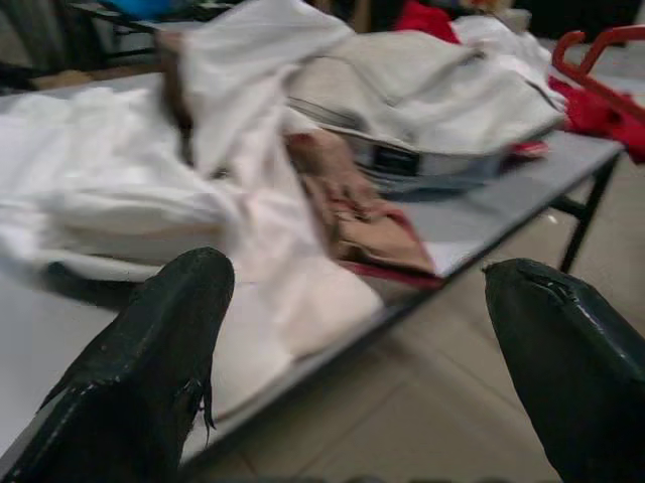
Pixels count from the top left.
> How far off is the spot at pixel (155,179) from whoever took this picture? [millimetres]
~230 millimetres
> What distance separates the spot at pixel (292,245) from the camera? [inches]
~9.9 inches
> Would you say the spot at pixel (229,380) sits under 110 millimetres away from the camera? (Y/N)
N
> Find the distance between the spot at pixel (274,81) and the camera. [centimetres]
~34.0 centimetres
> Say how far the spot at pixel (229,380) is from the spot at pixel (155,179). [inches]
~4.7 inches
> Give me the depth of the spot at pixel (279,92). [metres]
~0.337 metres
